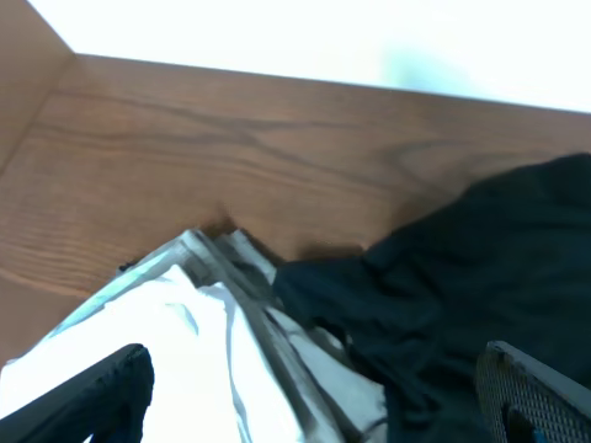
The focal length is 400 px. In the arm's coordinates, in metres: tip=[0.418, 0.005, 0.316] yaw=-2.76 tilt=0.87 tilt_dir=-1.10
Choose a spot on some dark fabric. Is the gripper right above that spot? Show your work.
Dark fabric: at (541, 268)
Where the gripper would land: (346, 386)
Offset right in the picture ≈ 0.199 m
Offset up in the picture ≈ 0.111 m
Picture right, in the arm's axes = (cos(yaw), sin(yaw)) = (cos(-2.76), sin(-2.76)) = (-0.928, -0.372)
Picture up, in the arm's axes = (-sin(yaw), cos(yaw)) = (0.372, -0.928)
Move = offset right × picture right + offset up × picture up = 0.199 × (-0.928, -0.372) + 0.111 × (0.372, -0.928) = (-0.143, -0.177) m
New position = tip + move = (0.418, 0.005) + (-0.143, -0.177) = (0.275, -0.172) m
Length of the move = √((-0.143)² + (-0.177)²) = 0.228 m
Lined up (within 0.02 m)? 0.228 ≥ 0.02, so no
